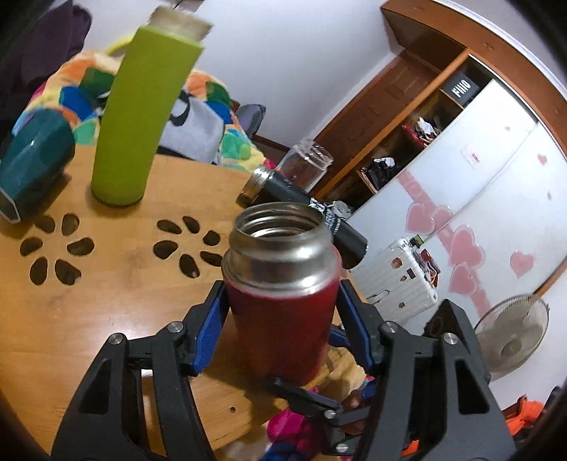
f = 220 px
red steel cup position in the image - (282, 318)
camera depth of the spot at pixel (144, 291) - 14.1 cm
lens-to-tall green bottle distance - 12.1 cm
